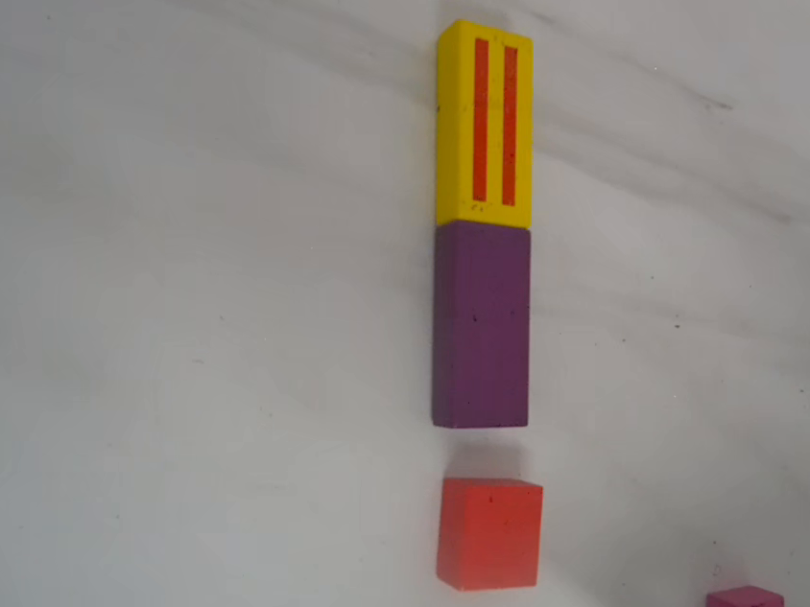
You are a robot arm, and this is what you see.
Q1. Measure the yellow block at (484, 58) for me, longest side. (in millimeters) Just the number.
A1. 57

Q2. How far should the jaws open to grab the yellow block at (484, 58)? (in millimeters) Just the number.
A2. 30

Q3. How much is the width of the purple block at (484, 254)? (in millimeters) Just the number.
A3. 31

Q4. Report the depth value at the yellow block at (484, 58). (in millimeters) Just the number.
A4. 199

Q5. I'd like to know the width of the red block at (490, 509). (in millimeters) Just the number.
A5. 32

